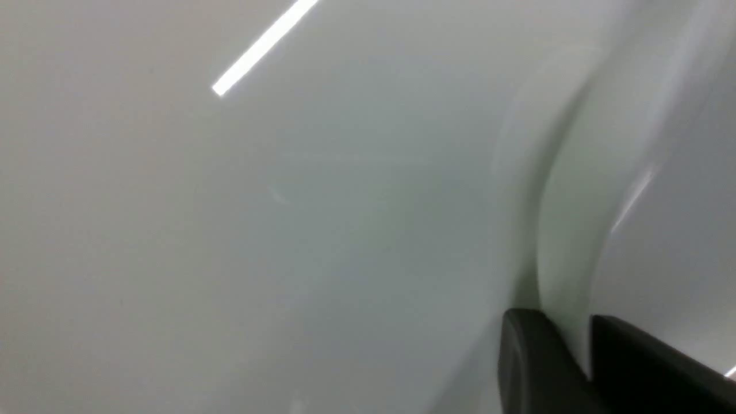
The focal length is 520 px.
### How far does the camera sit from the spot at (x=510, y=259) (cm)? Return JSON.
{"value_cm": 12.1}

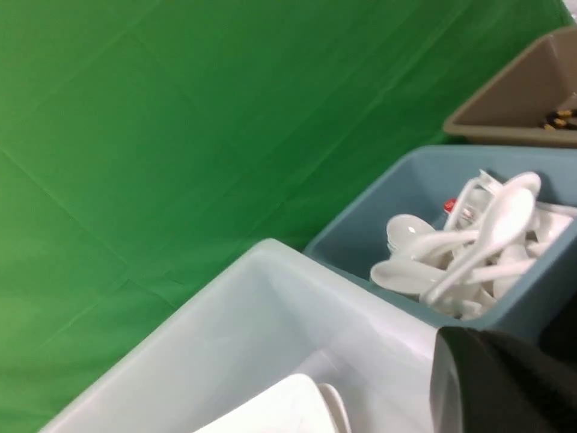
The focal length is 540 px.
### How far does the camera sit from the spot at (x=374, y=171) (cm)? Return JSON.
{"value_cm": 73.2}

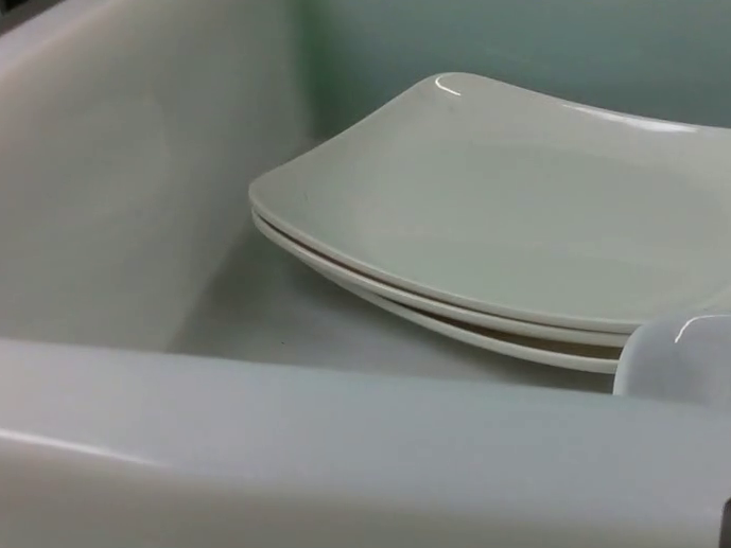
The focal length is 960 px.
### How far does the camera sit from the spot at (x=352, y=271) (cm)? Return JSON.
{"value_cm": 42.9}

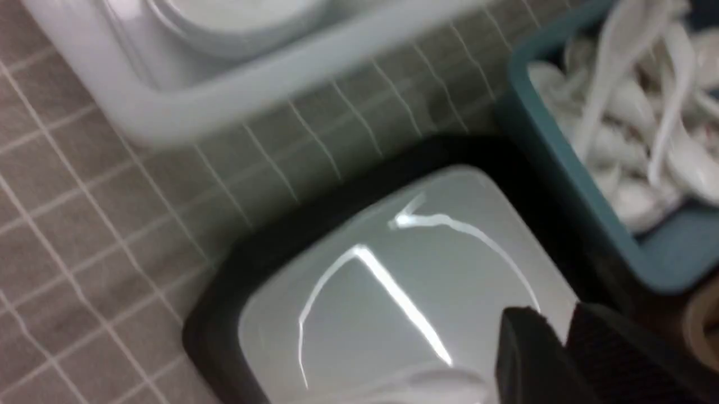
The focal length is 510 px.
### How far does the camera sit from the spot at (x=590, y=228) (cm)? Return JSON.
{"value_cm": 40.1}

